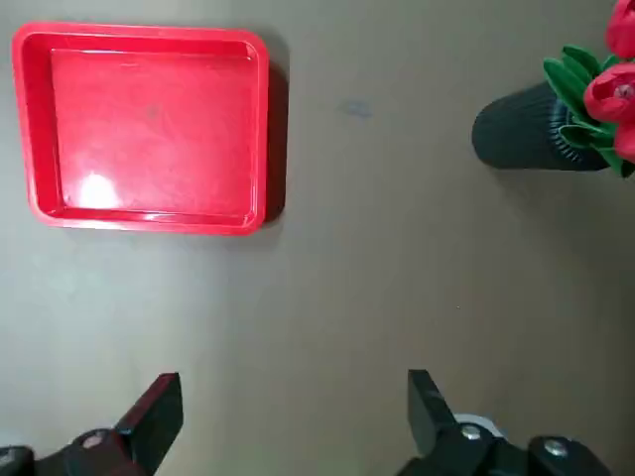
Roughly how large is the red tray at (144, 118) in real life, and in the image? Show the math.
Actual size ≈ 33.0 cm
Opposite edges: (21, 124), (266, 133)
Size in pixels = √((266 - 21)² + (133 - 124)²) = 245 px
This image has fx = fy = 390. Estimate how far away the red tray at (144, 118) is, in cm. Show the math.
Distance from the camera = focal length × actual size / size in pixels = 390 × 33.0 / 245 = 52.5 cm
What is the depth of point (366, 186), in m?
0.542
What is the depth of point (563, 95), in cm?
29.0
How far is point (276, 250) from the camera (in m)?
0.563
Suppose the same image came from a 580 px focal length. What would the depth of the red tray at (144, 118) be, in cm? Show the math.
Distance from the camera = focal length × actual size / size in pixels = 580 × 33.0 / 245 = 78.1 cm
